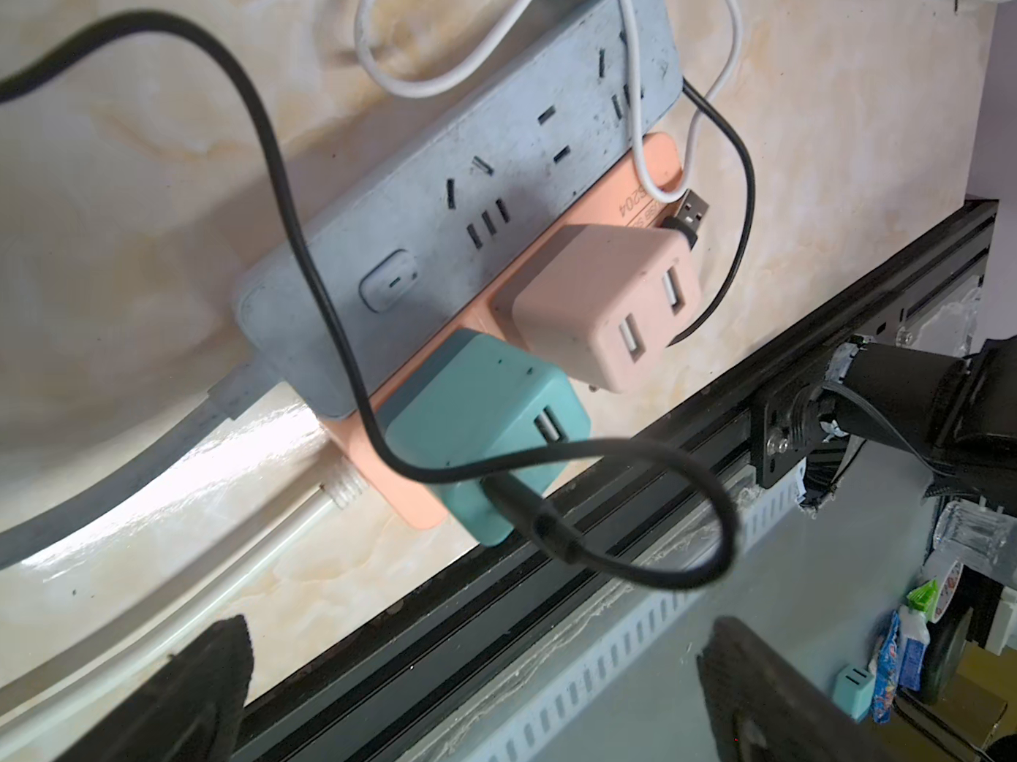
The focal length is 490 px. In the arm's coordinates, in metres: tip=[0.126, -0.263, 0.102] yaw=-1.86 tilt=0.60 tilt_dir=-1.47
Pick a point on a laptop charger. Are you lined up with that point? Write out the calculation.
Laptop charger: at (469, 414)
Going straight down, the gripper lands at: (333, 485)
Gap right in the picture ≈ 0.019 m
Gap up in the picture ≈ 0.036 m
Picture right, in the arm's axes = (cos(yaw), sin(yaw)) = (cos(-1.86), sin(-1.86)) = (-0.285, -0.958)
Picture up, in the arm's axes = (-sin(yaw), cos(yaw)) = (0.958, -0.285)
Move = gap right × picture right + gap up × picture up = 0.019 × (-0.285, -0.958) + 0.036 × (0.958, -0.285) = (0.029, -0.028) m
New position = tip + move = (0.126, -0.263) + (0.029, -0.028) = (0.155, -0.291) m
Length of the move = √(0.029² + (-0.028)²) = 0.040 m
Lined up (within 0.02 m)? 0.040 ≥ 0.02, so no
